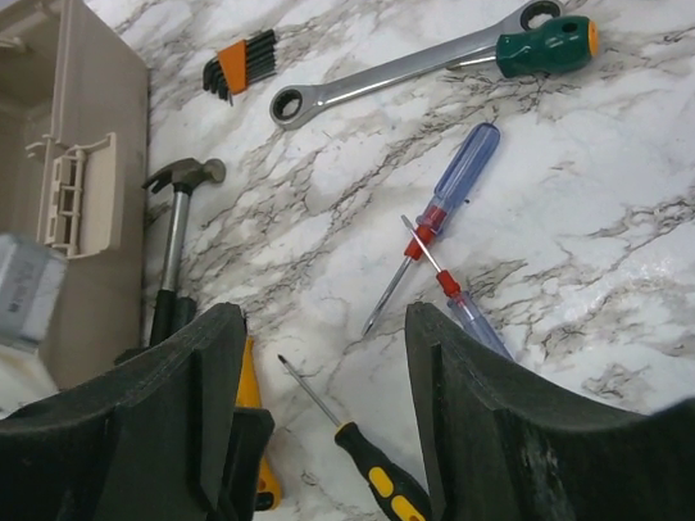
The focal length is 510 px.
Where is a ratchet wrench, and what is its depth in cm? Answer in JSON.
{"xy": [296, 103], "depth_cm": 42.5}
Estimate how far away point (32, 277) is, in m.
0.188
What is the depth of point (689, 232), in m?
0.284
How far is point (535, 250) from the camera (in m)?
0.317
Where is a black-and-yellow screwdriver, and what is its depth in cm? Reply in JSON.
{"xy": [401, 498], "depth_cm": 28.9}
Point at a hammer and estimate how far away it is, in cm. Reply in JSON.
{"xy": [185, 173], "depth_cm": 43.5}
